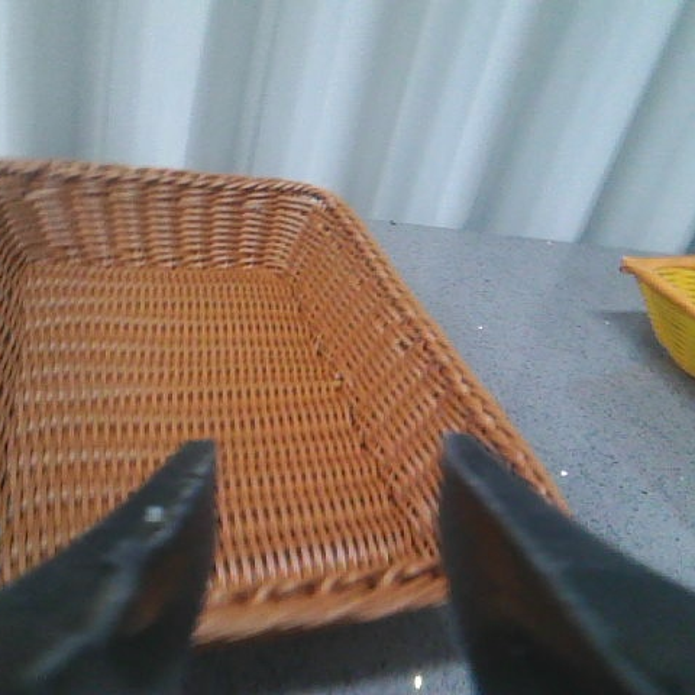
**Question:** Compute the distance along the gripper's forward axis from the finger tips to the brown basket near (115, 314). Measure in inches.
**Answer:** 11.3in

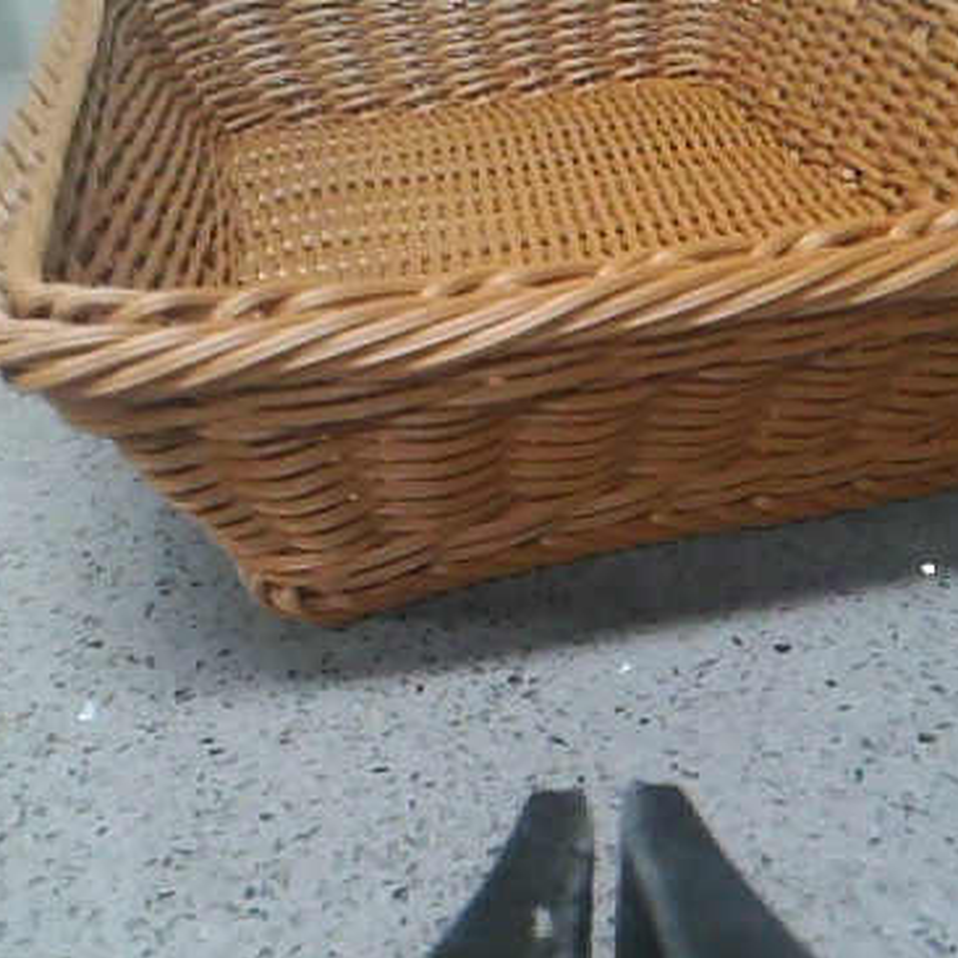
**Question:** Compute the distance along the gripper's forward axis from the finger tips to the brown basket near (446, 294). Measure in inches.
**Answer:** 3.1in

